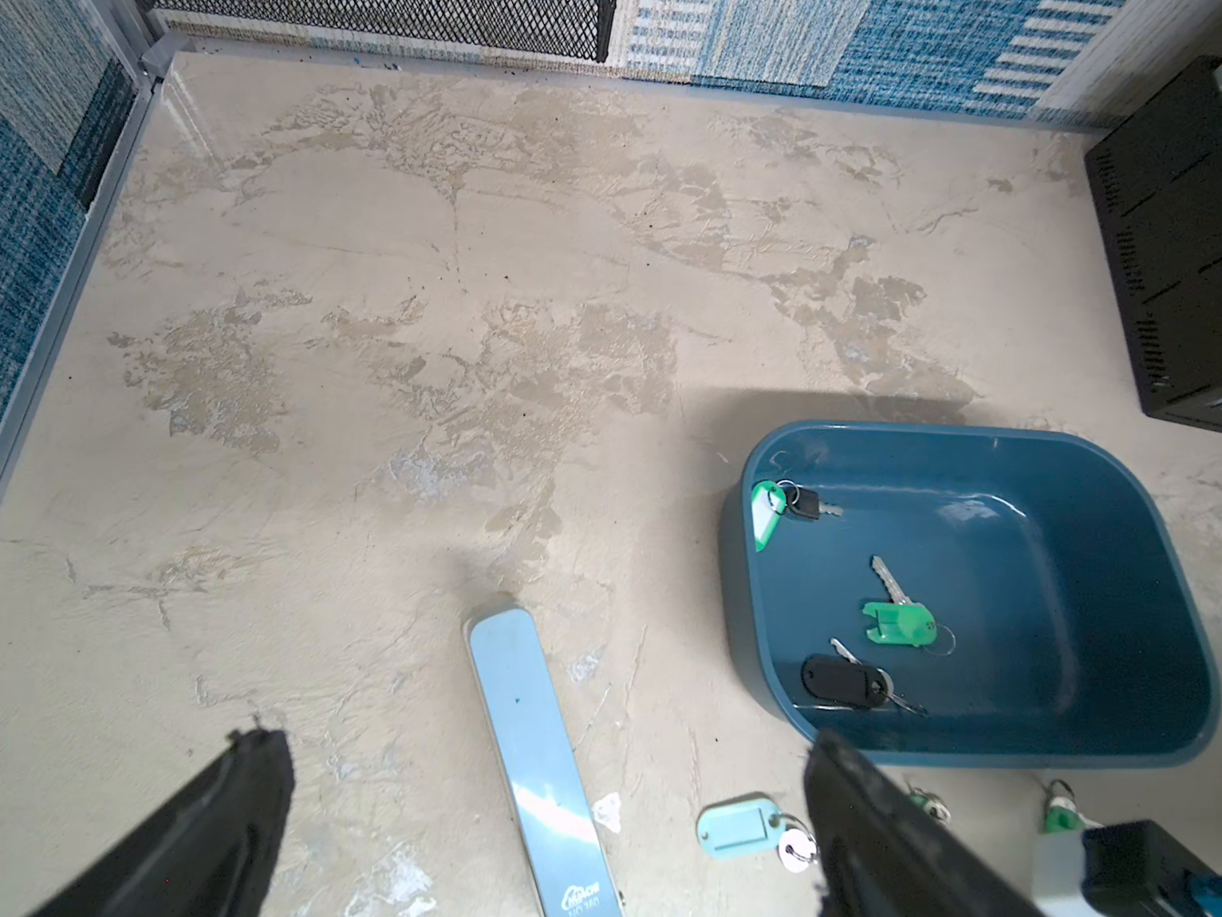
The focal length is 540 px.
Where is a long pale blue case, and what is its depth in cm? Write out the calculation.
Pixel: (579, 898)
Opposite edges: (509, 788), (576, 768)
Size in the image = √((576 - 509)² + (788 - 768)²) = 70 px
True size ≈ 3.1 cm
Distance from the camera = focal length · true size / size in the image = 540 · 3.1 / 70 = 23.9 cm
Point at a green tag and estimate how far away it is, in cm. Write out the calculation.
Pixel: (770, 502)
Opposite edges: (769, 481), (769, 539)
Size in the image = 539 - 481 = 58 px
True size ≈ 3.5 cm
Distance from the camera = focal length · true size / size in the image = 540 · 3.5 / 58 = 32.6 cm
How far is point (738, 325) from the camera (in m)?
0.403
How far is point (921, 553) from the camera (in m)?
0.350
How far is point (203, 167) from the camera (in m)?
0.423
